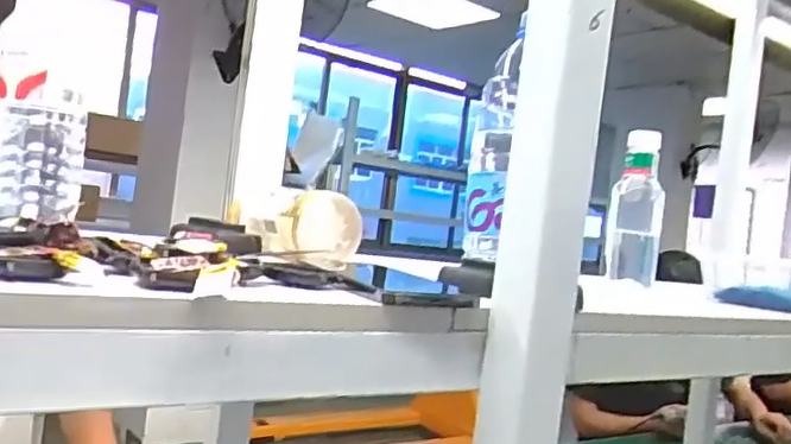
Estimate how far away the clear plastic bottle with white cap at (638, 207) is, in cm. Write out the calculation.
Edge pixels: (646, 129), (627, 279)
Physical size ~ 19.7 cm
Size in pixels = sqrt((646 - 627)**2 + (279 - 129)**2) = 151 px
Focal length ~ 730 px
Depth = focal length * physical size / size in pixels = 730 * 19.7 / 151 = 95.2 cm
